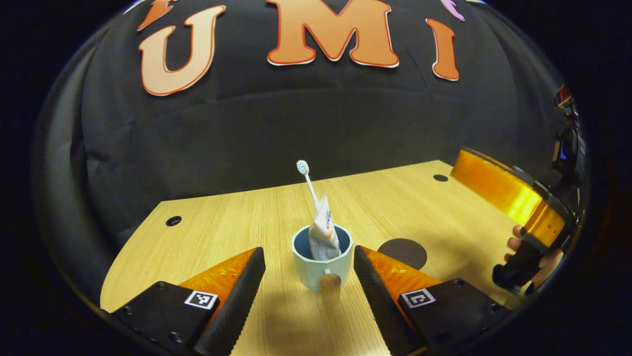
please estimate depth for the pale blue ceramic cup seen at column 322, row 265
Report lengths in cm. Digits only.
=> 20.6
Checking: how far is the round dark brown coaster seen at column 402, row 252 from my camera right now in cm? Digits only.
=> 32.5
Straight-line distance, the pale blue ceramic cup seen at column 322, row 265 to the round dark brown coaster seen at column 402, row 252 in cm? Digits only.
=> 21.3
If I'm looking through this camera, how far away is the point at column 450, row 231 in cm? Digits only.
=> 35.5
The point at column 165, row 217 and the point at column 163, row 254: which one is nearer to the camera?
=> point at column 163, row 254
I want to know how far the point at column 220, row 185 is from the camera. Report lengths in cm. Digits only.
=> 56.4
What is the distance between the camera and the point at column 249, row 142 in cm? Digits only.
=> 51.1
